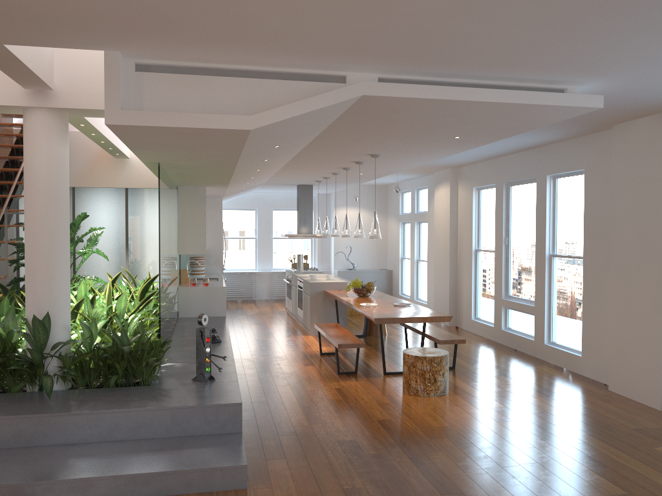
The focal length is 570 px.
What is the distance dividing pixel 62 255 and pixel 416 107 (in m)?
2.98

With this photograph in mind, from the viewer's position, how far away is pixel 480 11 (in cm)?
281

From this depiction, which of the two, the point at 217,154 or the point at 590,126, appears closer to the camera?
the point at 217,154

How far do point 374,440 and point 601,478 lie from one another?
62.7 inches

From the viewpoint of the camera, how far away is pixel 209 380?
15.7 feet

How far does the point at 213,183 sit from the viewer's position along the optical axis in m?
7.68

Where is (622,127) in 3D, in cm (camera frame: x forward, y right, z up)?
(568, 289, 119)

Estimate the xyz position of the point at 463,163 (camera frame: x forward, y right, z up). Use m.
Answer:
(9.03, 2.08, 1.34)

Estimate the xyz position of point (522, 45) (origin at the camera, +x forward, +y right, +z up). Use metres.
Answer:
(3.33, 1.11, 1.18)

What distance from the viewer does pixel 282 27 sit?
3045mm

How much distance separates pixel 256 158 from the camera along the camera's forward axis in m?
5.62

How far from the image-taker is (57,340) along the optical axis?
4531 mm

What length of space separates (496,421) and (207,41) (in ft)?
12.4

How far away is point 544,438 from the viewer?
4.49m

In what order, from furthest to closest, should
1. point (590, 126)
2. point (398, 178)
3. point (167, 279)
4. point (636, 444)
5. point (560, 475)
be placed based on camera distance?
point (398, 178), point (167, 279), point (590, 126), point (636, 444), point (560, 475)

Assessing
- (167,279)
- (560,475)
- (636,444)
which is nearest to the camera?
(560,475)

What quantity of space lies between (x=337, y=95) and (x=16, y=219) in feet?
21.7

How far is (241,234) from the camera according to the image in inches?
536

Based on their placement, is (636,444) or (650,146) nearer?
(636,444)

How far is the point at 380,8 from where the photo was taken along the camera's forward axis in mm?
2778

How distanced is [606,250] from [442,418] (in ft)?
8.84

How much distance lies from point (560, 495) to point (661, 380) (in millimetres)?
2332

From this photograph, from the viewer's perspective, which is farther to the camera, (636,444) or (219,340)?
(219,340)
